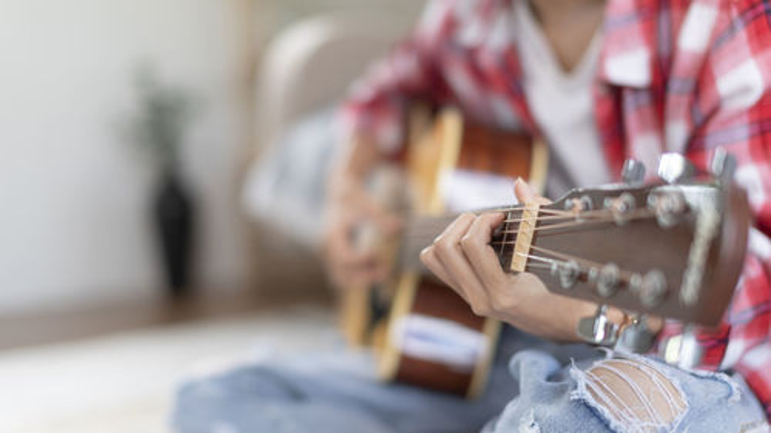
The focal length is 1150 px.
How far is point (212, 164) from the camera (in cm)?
388.4
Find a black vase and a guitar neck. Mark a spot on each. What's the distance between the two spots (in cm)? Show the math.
Black vase: pixel (175, 231), depth ≈ 364.5 cm
Guitar neck: pixel (622, 245), depth ≈ 113.7 cm
Difference across the image ≈ 90.1 cm
Depth difference = 364.5 − 113.7 = 250.8 cm
Total distance = √(difference across the image² + depth difference²) = √(90.1² + 250.8²) = 266.5 cm
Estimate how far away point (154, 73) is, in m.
3.682
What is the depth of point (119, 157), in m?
3.655
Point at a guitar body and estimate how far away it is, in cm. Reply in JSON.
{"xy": [415, 295], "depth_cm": 184.7}
